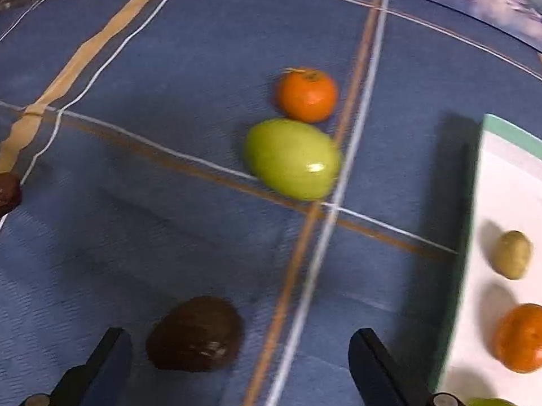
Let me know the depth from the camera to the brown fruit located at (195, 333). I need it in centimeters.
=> 13.4
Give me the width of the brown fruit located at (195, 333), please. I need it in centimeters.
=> 4.1
